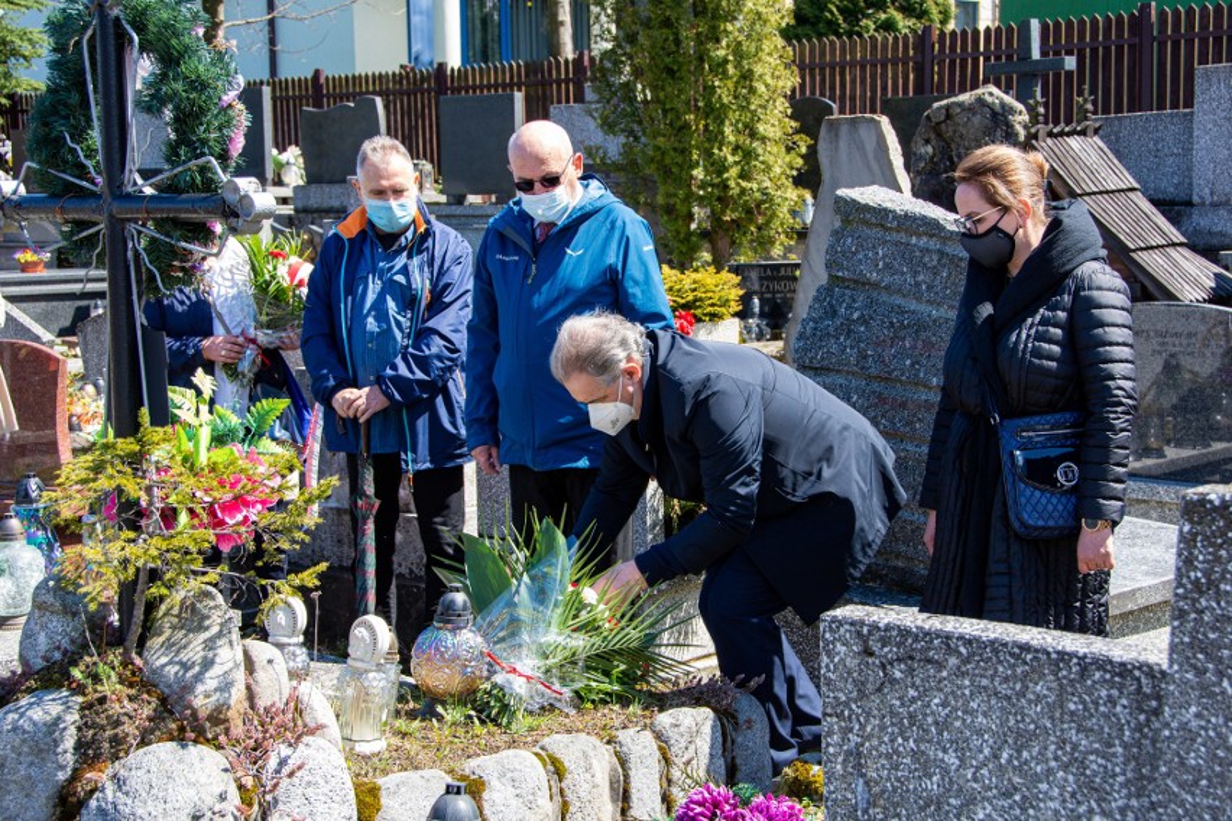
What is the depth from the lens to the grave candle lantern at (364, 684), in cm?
335.7
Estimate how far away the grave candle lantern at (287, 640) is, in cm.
342.0
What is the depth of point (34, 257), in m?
13.367
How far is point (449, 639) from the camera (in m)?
3.486
